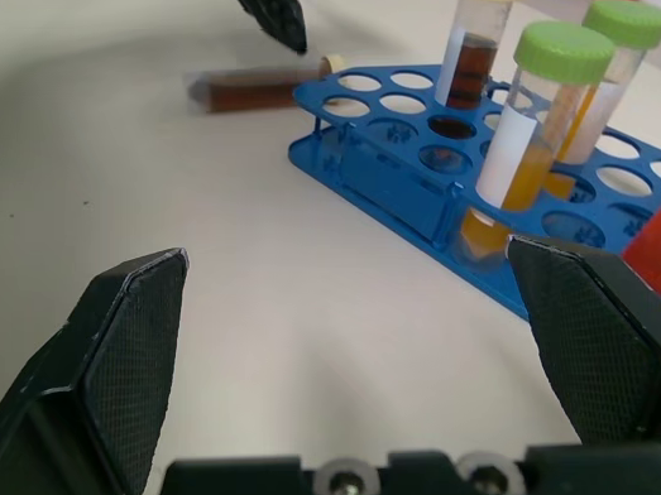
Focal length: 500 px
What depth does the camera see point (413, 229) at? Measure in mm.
271 millimetres
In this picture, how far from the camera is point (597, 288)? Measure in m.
0.075 metres
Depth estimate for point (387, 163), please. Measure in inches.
10.2 inches
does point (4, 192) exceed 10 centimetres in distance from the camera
Yes
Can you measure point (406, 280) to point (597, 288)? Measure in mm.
176 millimetres
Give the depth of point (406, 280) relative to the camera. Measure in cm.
25.1 centimetres
